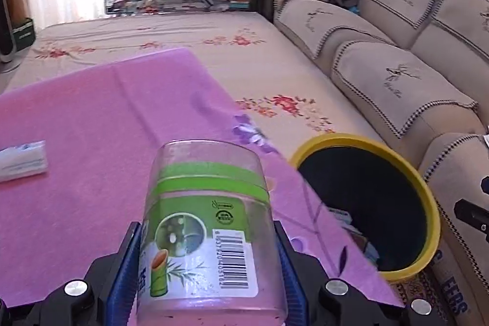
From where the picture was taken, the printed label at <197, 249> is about 85 mm away.
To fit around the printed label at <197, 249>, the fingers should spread 35 mm.
